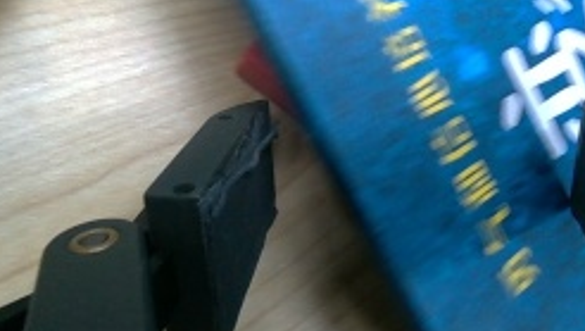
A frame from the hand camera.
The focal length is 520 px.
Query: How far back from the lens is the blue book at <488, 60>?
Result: 3.9 inches
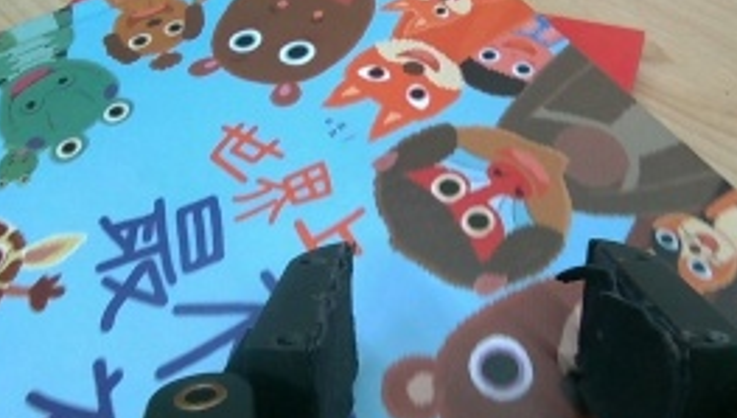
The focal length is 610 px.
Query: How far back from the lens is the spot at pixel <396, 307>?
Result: 4.6 inches
